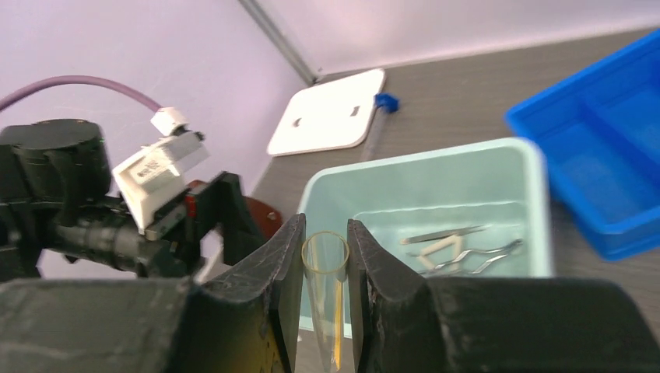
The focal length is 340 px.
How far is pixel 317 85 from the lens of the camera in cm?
89.9

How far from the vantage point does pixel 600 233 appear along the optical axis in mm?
308

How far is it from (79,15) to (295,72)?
1.672 ft

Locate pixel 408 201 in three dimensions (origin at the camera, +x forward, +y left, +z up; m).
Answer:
(0.475, -0.109, -0.020)

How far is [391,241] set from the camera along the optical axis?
1.723 feet

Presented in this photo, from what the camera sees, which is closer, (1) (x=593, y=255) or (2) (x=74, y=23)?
(1) (x=593, y=255)

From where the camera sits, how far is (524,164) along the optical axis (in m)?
0.337

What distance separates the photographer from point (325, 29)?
2.663 feet

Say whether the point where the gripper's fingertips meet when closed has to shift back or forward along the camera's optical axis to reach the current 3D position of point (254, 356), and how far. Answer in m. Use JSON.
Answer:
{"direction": "back", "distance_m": 0.089}

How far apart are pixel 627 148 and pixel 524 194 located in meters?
0.123

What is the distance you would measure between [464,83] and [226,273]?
641 millimetres

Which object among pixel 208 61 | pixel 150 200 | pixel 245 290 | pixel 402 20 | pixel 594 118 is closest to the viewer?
pixel 245 290

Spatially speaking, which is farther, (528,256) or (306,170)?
(306,170)

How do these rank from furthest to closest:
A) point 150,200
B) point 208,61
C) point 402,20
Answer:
point 208,61, point 402,20, point 150,200

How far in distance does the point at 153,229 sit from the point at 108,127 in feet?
1.738

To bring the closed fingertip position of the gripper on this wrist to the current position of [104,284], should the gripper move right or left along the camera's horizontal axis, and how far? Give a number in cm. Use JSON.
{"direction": "left", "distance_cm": 2.0}

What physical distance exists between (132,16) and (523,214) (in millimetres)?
769

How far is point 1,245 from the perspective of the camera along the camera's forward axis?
0.255 m

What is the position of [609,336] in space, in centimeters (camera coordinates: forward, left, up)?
(3.1, -2.6, -1.4)

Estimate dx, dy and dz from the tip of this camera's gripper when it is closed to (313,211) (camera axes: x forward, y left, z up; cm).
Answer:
(32.4, 2.3, -1.7)

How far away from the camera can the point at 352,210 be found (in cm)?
53.2

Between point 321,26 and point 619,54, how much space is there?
60.5 centimetres

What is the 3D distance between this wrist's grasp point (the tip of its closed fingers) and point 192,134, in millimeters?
154

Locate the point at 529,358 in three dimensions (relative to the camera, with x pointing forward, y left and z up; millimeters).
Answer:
(30, -18, -15)

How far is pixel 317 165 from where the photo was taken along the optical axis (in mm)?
738

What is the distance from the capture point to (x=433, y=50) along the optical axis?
713mm

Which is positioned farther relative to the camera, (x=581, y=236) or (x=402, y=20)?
(x=402, y=20)
